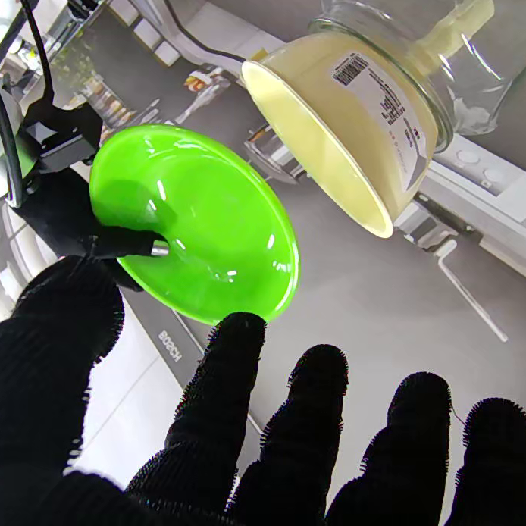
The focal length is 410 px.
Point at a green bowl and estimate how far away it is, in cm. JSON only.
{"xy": [174, 187], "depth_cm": 33.7}
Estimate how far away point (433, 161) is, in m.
0.54
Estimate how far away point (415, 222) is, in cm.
52.0
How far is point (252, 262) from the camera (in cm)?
33.6
